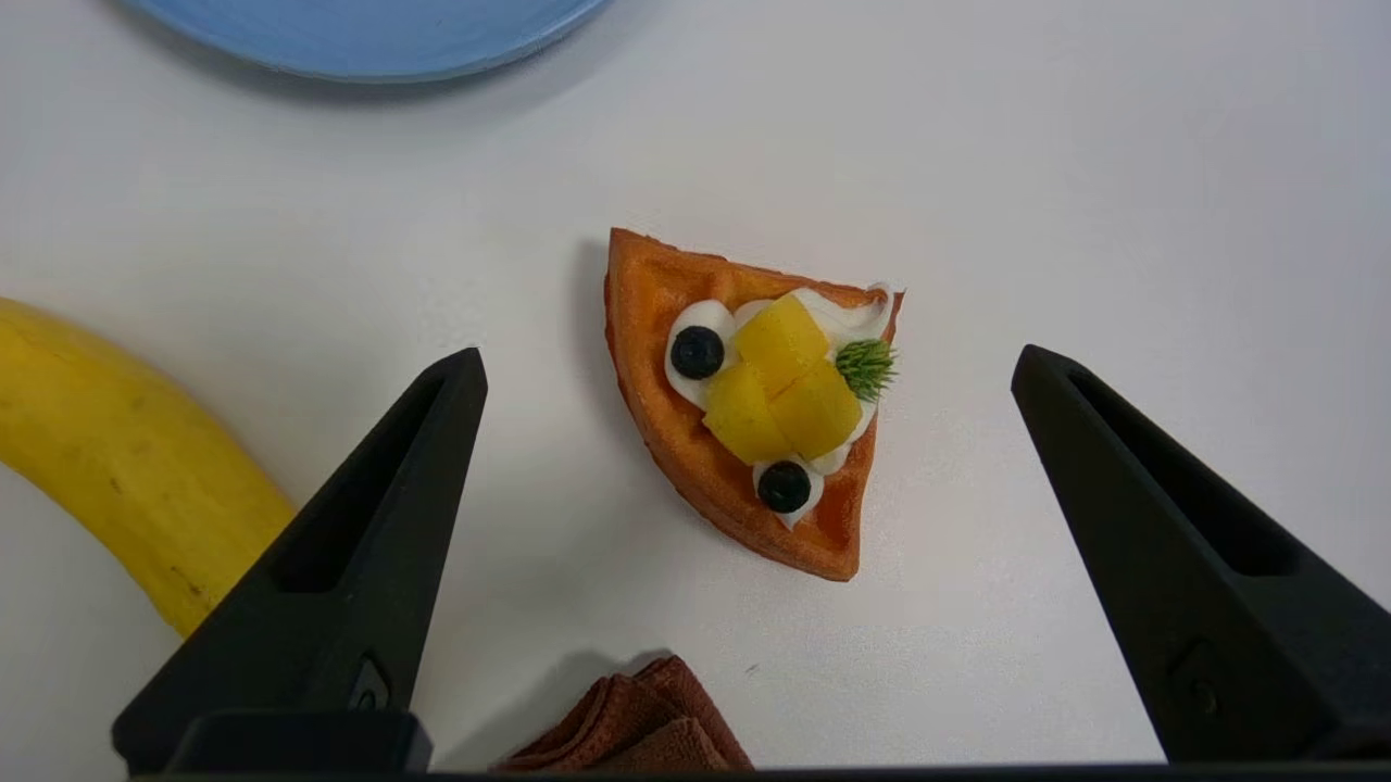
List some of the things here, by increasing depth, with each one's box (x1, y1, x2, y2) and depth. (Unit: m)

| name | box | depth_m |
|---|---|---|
| yellow banana | [0, 299, 293, 636] | 0.164 |
| brown cloth | [494, 656, 753, 773] | 0.186 |

